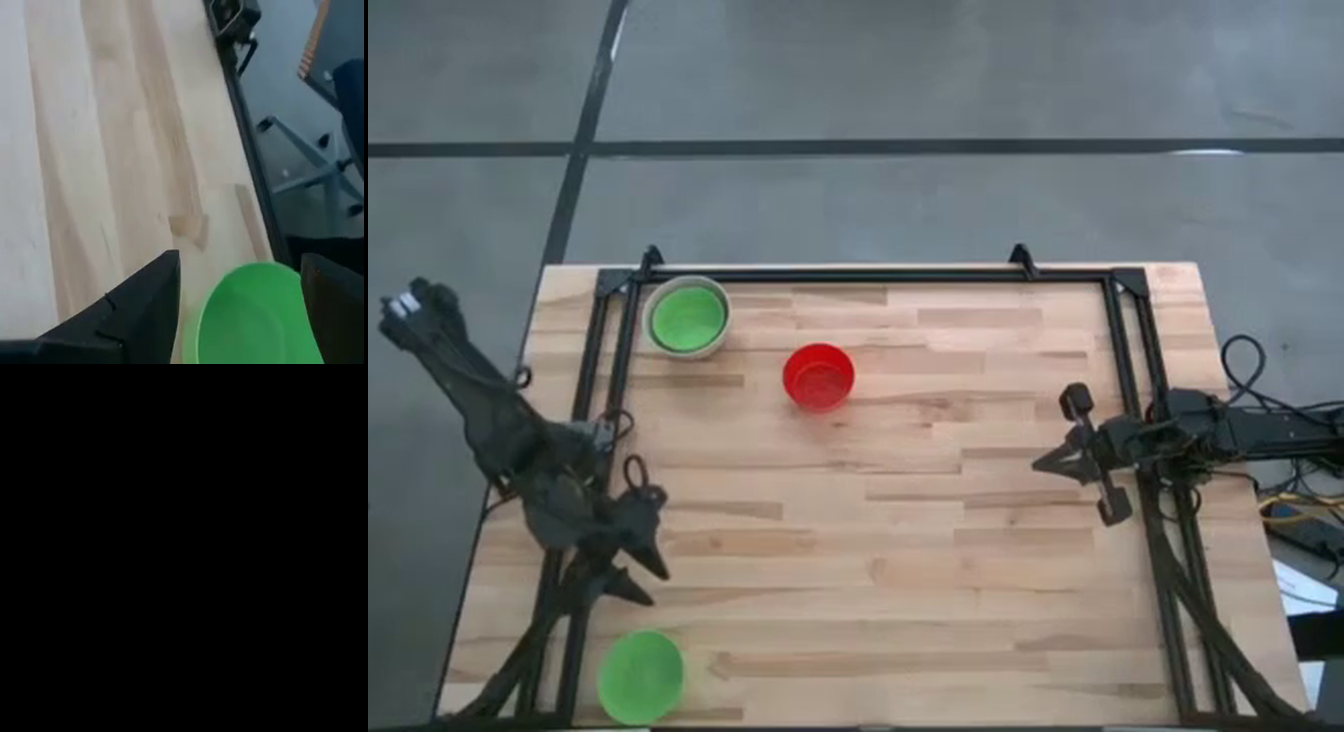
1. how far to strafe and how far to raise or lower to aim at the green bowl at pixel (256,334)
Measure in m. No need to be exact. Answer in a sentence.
Go 0.03 metres to the right and 0.15 metres down.
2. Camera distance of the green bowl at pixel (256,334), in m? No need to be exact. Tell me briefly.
0.30 metres from the camera.
